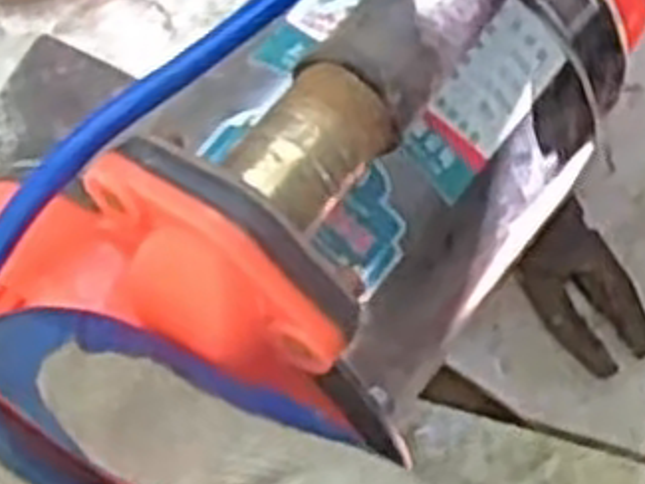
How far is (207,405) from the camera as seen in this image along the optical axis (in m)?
0.27

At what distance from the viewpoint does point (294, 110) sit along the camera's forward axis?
0.953 feet

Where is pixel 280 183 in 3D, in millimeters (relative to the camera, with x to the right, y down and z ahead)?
(-9, -12, 283)

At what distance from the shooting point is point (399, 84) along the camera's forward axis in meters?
0.30

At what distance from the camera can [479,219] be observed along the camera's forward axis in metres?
0.36

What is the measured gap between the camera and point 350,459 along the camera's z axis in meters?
0.27

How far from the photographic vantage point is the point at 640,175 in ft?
1.57

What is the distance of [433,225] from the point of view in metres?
0.35

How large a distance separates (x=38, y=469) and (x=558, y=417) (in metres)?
0.22

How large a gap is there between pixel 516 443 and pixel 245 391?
0.627 ft

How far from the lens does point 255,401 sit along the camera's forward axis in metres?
0.27

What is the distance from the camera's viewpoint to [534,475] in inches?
17.39

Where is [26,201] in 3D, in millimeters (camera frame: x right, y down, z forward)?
(-65, -9, 295)

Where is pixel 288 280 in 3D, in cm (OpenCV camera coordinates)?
(-0.7, 0.8, 27.3)
